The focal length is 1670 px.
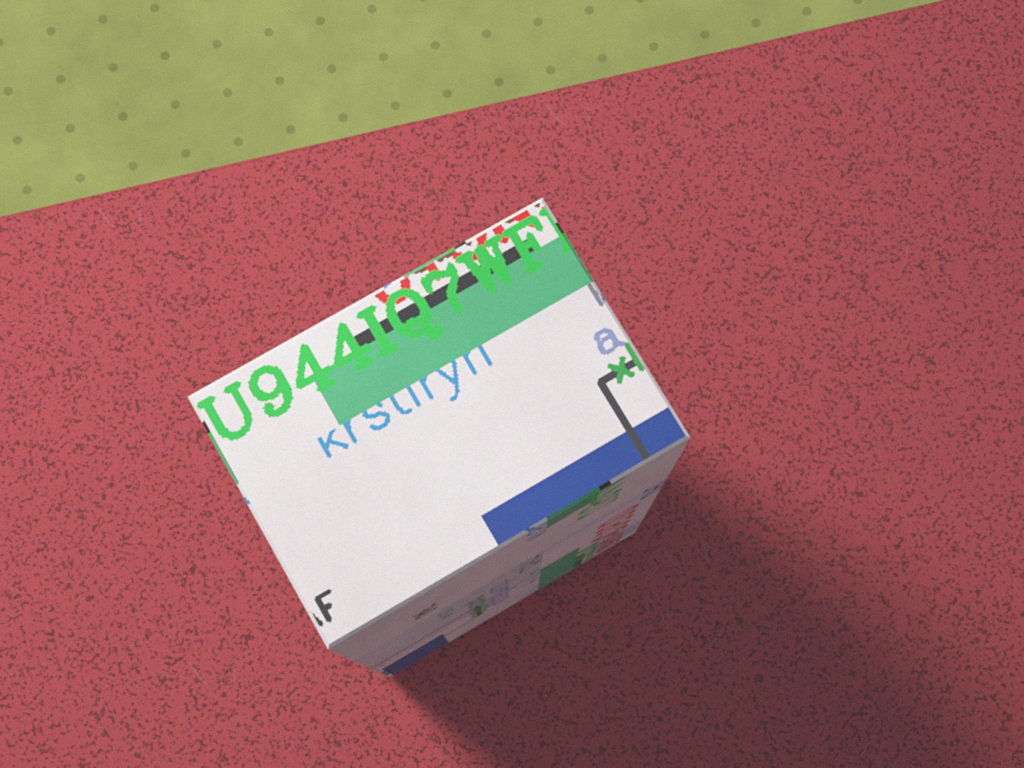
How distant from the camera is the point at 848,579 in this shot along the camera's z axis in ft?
1.786

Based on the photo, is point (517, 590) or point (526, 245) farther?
point (517, 590)

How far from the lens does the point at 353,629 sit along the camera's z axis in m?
0.363

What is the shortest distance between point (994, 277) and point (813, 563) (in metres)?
0.116

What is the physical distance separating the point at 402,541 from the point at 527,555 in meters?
0.057

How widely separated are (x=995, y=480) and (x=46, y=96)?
2.996ft

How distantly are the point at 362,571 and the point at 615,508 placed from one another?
3.47 inches

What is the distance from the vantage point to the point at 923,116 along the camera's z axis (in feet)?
1.894

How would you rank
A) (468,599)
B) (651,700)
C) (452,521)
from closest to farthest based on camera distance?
1. (452,521)
2. (468,599)
3. (651,700)

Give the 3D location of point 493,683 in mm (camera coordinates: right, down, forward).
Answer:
(-6, 96, 538)

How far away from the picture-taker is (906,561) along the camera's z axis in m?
0.546

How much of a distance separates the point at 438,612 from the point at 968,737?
0.205 metres

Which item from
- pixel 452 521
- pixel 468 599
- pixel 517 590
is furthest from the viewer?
pixel 517 590

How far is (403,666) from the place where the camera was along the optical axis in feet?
1.733

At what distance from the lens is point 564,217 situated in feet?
1.870

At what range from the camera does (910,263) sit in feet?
1.858

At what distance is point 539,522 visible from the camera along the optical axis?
0.368 meters

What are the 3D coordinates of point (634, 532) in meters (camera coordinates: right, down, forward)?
(0.040, 0.048, 0.545)

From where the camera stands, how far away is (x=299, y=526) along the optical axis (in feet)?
1.206

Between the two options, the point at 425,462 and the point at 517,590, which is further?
the point at 517,590

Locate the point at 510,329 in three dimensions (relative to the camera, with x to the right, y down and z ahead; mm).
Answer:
(0, -12, 377)

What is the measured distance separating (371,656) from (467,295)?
11.1 cm

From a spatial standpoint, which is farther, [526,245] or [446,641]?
[446,641]
